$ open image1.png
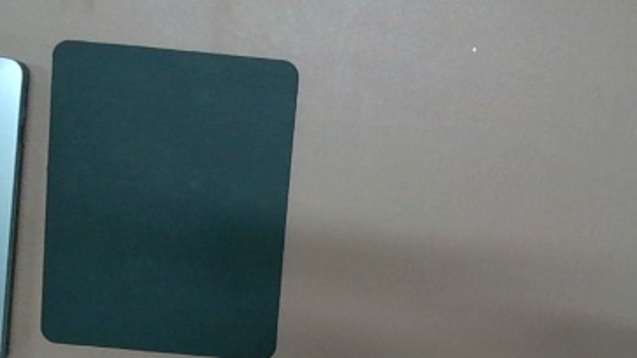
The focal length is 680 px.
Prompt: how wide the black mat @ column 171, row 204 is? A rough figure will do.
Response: 16cm.

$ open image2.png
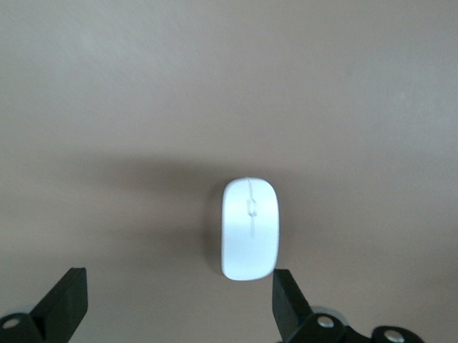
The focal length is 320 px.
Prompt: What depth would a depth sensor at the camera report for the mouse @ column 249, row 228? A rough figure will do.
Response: 32cm.

